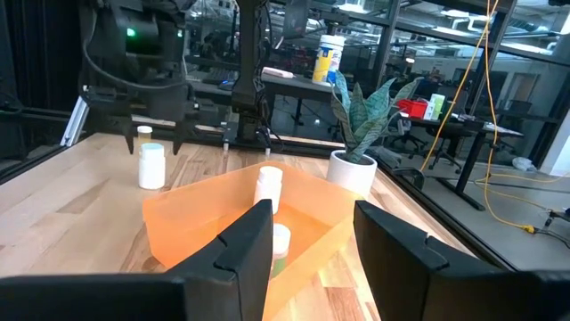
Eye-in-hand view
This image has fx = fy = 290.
I'm curious how long the white bottle @ column 151, row 155 is. Reply in plain English.
Physically, the white bottle @ column 151, row 155 is about 8 centimeters in length.

